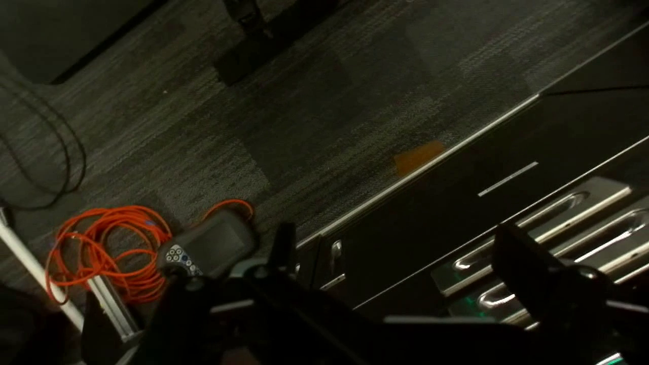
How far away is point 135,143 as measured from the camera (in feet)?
3.481

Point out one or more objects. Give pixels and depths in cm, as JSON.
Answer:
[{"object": "grey handheld controller", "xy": [217, 241], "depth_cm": 106.3}]

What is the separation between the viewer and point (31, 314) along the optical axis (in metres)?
1.115

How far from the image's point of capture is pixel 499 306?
0.304 m

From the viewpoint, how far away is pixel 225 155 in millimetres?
1046

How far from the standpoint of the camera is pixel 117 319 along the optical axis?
1.063 meters

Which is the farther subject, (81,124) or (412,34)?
(81,124)

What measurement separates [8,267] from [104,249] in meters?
0.337

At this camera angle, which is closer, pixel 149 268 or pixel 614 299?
pixel 614 299

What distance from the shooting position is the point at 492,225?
0.433 m

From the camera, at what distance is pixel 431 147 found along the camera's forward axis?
983 millimetres

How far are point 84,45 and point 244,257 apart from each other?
0.857 metres

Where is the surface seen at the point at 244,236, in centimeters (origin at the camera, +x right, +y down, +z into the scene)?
(-23.5, 14.8, 106.7)

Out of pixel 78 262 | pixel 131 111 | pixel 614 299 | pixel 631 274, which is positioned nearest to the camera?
pixel 614 299

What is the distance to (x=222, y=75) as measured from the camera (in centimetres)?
94.5

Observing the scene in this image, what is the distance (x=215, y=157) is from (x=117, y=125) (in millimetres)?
292

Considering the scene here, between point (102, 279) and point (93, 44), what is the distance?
3.135ft

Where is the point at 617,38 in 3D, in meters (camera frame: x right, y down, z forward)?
(0.701, -0.354, 0.898)
